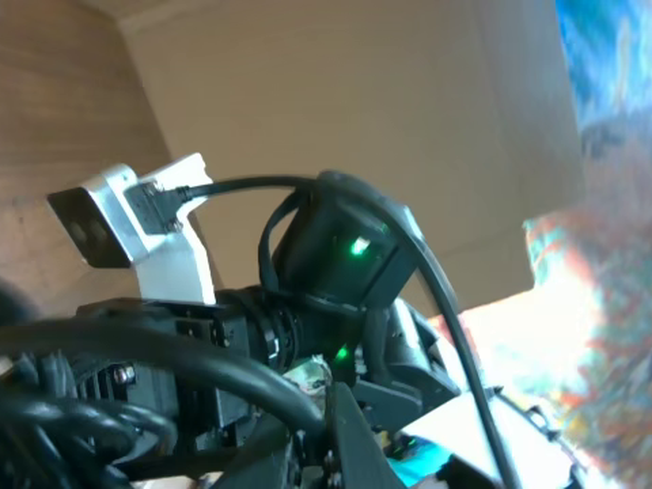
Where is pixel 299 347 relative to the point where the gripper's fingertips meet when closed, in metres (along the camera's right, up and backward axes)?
(-0.012, -0.023, -0.149)

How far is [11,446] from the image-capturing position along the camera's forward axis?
0.14 m

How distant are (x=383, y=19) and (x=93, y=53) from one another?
51.0 cm

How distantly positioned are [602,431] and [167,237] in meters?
3.22

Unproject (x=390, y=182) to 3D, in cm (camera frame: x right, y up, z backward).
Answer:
(13.0, 12.5, -89.6)

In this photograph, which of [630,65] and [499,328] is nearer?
[630,65]

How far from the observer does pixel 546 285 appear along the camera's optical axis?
2431 mm

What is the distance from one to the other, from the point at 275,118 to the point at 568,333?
7.649 feet

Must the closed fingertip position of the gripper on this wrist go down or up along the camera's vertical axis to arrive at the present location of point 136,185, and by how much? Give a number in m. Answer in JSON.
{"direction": "up", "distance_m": 0.059}

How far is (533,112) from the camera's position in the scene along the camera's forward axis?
859 millimetres

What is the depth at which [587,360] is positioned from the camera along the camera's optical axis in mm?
2545

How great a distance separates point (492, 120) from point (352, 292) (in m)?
0.75

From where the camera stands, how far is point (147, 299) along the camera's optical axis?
0.657 feet

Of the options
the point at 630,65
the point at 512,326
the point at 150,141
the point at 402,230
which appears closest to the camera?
the point at 402,230

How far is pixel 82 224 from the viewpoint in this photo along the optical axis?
7.41 inches

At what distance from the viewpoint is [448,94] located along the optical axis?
2.795ft

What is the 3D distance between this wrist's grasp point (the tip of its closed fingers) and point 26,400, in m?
0.09

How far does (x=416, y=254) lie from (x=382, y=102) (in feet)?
2.26

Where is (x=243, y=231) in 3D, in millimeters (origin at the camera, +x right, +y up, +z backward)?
(-174, 27, -928)

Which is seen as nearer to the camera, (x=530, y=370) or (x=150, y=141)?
(x=150, y=141)

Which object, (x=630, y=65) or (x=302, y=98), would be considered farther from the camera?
(x=630, y=65)

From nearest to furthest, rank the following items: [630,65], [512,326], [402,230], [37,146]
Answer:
[402,230]
[37,146]
[630,65]
[512,326]

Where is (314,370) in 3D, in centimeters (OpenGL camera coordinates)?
(-0.7, -7.0, -24.7)

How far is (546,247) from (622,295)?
525mm

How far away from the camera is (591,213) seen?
91.08 inches

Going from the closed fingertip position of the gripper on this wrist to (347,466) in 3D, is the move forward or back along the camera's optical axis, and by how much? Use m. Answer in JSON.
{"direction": "back", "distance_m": 0.034}

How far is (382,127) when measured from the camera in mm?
868
